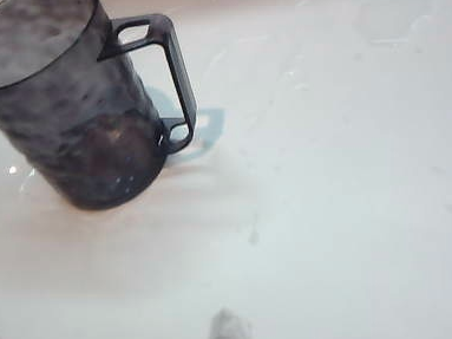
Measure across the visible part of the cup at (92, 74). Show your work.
Real size: about 9.3 cm
Endpoints: (16, 148), (155, 14)
Size in pixels = sqrt((155 - 16)^2 + (148 - 14)^2) = 193 px
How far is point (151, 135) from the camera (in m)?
0.283
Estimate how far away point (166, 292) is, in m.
0.246
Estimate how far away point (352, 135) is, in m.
0.260
